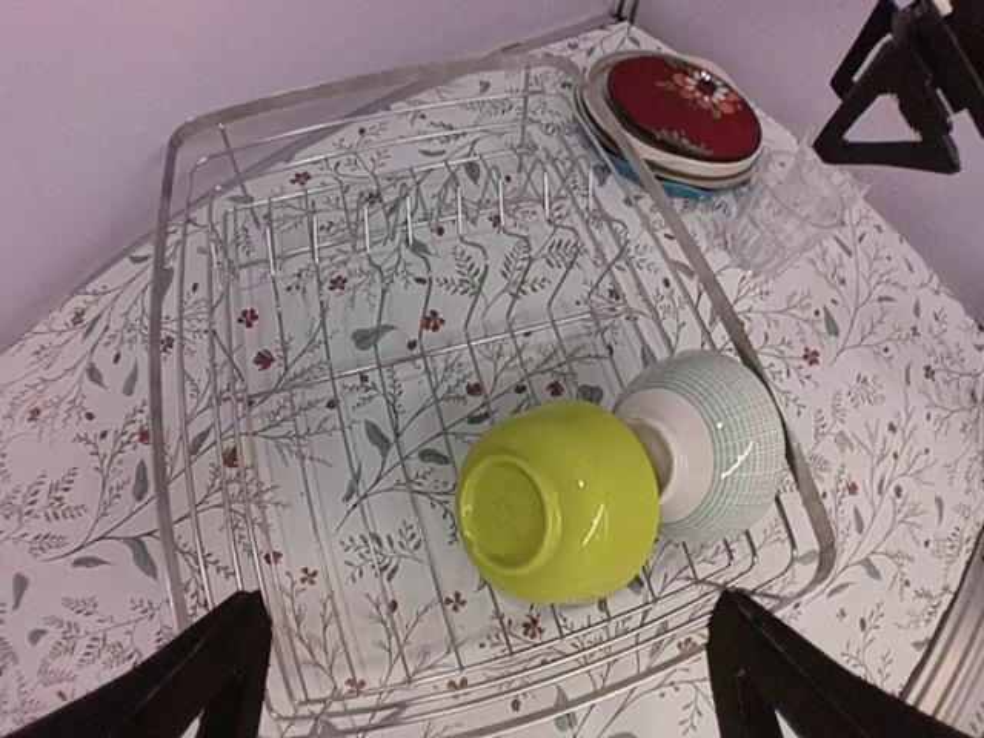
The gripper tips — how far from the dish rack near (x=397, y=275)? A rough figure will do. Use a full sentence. The dish rack is located 13 inches from the end effector's fingertips.
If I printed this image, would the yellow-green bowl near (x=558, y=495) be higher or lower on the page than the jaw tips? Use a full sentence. In the image, the yellow-green bowl near (x=558, y=495) appears higher than the jaw tips.
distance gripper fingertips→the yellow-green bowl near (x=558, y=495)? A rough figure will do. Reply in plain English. Straight-line range from the fingertips to the yellow-green bowl: 5 inches.
